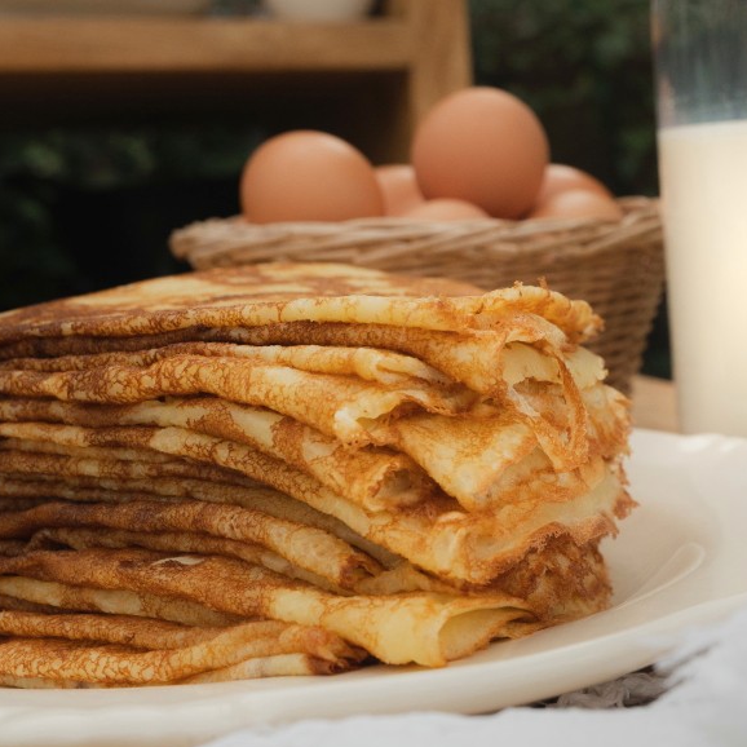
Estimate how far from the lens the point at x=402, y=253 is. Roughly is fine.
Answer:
69 cm
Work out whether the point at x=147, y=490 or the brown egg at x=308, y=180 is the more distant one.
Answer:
The brown egg at x=308, y=180
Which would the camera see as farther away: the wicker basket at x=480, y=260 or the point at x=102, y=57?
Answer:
The point at x=102, y=57
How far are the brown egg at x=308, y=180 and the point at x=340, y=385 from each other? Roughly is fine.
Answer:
28 cm
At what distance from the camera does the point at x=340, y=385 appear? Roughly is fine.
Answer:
49 cm
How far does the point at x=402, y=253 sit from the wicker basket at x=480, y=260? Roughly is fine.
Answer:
3 cm
